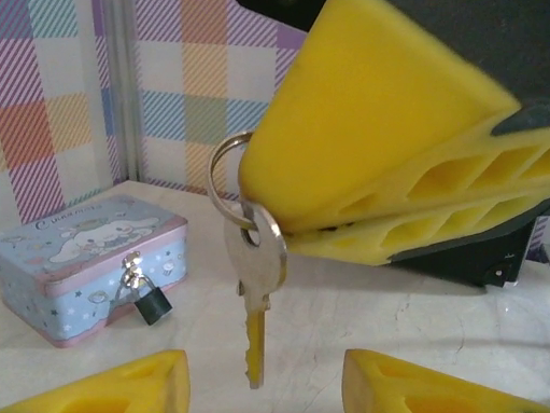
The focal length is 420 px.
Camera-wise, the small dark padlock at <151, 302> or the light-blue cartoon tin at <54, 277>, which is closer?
That would be the light-blue cartoon tin.
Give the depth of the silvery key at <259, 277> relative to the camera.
Estimated at 8.3 cm.
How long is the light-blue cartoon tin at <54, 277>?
20.0 cm end to end.
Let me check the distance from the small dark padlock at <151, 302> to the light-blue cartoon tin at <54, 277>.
Just about 9.8 cm.
